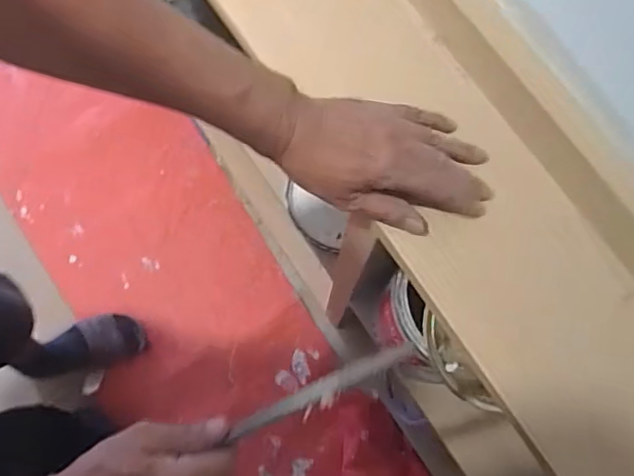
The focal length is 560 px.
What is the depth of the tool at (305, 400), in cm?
38.0
